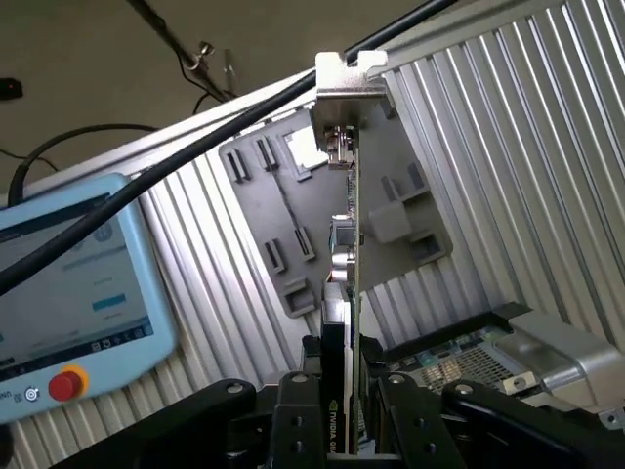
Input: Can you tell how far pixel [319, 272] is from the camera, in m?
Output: Approximately 0.443 m
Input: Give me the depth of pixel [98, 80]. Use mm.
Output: Approximately 1296 mm
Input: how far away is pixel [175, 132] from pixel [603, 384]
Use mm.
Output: Approximately 467 mm
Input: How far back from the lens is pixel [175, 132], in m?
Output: Approximately 0.445 m
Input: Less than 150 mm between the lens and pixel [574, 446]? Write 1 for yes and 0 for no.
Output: 1
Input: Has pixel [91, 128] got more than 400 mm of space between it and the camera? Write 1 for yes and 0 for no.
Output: 1
